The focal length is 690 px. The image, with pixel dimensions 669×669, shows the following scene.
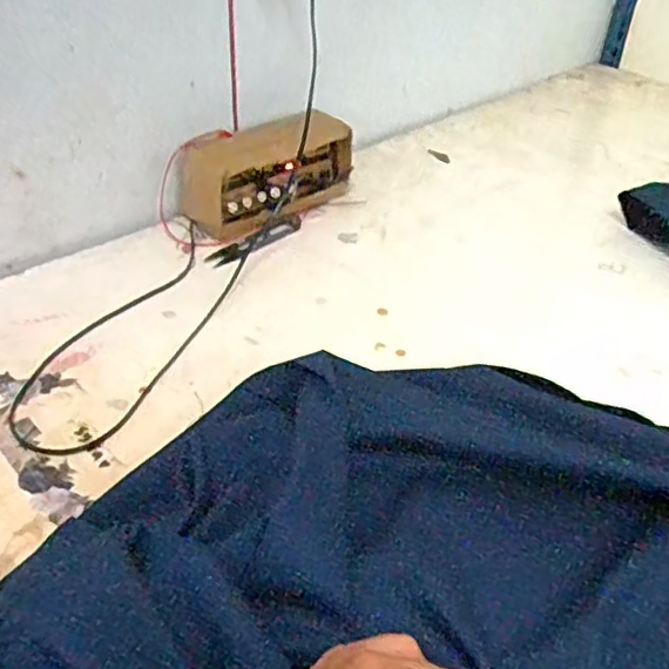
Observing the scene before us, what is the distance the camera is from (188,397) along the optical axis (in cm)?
53.5

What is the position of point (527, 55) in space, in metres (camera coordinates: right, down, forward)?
(0.290, -0.419, 1.042)

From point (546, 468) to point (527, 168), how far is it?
0.500 metres

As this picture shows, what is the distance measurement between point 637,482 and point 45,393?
429 millimetres

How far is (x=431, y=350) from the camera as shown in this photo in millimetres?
591

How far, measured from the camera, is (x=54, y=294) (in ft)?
2.052

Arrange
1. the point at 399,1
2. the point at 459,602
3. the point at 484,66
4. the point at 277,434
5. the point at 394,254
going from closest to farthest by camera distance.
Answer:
the point at 459,602, the point at 277,434, the point at 394,254, the point at 399,1, the point at 484,66

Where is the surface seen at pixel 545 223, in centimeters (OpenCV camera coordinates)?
(22.8, -12.0, 74.9)

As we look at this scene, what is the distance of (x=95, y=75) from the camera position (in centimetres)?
62.3

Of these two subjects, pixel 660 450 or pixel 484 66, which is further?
pixel 484 66

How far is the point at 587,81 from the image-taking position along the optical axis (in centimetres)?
107.4

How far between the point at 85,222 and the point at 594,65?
0.863 meters

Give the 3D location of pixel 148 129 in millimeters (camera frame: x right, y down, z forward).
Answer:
(-181, -199, 674)

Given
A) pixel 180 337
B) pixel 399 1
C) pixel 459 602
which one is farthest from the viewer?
pixel 399 1

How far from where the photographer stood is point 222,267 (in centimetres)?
65.9

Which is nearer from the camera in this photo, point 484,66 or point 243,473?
point 243,473

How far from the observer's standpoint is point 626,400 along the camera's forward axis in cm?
54.8

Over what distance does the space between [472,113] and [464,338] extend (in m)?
0.500

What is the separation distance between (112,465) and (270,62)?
45.7cm

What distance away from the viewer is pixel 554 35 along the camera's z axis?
1064mm

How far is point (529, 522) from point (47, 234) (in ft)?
1.668

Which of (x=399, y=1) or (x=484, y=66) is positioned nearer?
(x=399, y=1)

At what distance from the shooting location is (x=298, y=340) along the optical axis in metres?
0.590
